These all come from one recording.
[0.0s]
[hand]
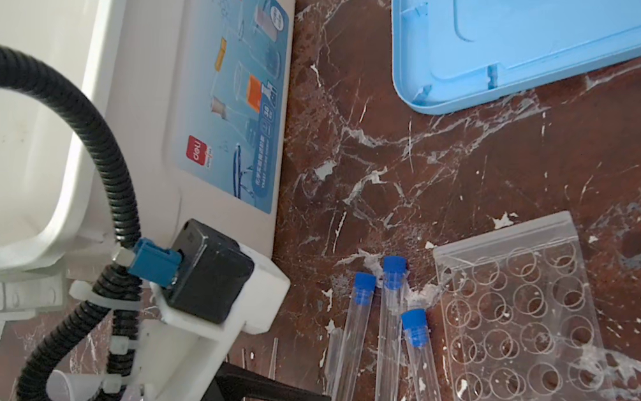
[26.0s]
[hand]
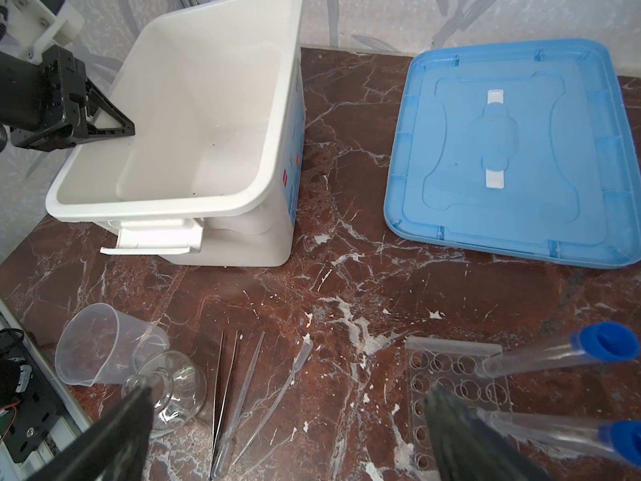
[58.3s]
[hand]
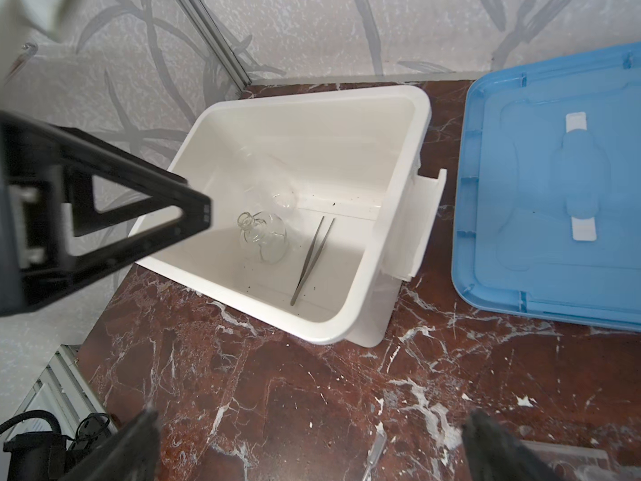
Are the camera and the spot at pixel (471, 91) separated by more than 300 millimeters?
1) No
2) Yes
2
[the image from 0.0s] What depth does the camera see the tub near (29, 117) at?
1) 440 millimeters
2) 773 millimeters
1
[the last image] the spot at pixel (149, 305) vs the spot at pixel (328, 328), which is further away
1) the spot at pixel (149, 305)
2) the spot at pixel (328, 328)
1
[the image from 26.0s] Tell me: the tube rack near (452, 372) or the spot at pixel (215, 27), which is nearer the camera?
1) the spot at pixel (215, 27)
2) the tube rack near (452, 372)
2
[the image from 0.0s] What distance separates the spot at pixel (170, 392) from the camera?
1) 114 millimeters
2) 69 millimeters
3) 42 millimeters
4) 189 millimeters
4
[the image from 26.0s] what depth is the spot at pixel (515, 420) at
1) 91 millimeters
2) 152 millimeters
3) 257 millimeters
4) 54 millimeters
3
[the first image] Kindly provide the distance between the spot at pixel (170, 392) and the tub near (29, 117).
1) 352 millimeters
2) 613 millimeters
1
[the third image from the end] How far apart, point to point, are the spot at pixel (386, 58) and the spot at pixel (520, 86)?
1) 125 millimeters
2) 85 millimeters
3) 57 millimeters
1
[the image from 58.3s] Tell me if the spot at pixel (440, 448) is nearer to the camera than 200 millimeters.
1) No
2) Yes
1
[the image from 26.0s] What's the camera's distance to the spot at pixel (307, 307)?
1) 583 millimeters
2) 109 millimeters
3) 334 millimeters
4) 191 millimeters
3
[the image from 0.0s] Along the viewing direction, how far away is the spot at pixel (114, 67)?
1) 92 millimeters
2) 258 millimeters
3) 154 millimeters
2
